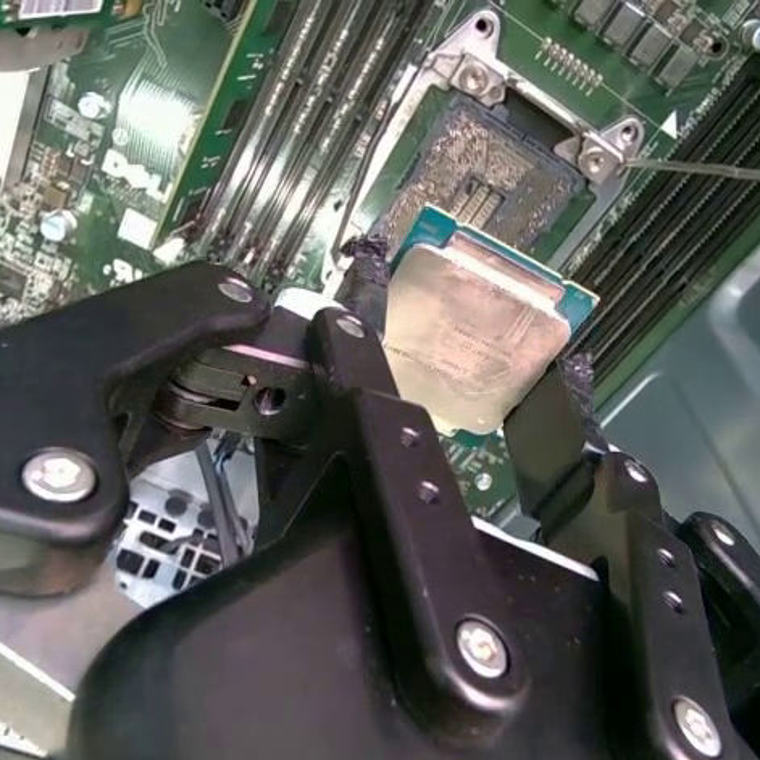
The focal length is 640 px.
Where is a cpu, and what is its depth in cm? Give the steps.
Position in the image: (486, 315)
Endpoints: (388, 287), (540, 375)
Span in pixels = sqrt((540 - 388)^2 + (375 - 287)^2) = 176 px
Physical span: about 4.1 cm
Depth = focal length * physical span / span in pixels = 640 * 4.1 / 176 = 14.9 cm
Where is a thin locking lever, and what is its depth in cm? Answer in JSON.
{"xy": [720, 170], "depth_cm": 15.9}
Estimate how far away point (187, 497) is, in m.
0.32
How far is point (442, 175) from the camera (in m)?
0.21
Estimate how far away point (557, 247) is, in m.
0.22
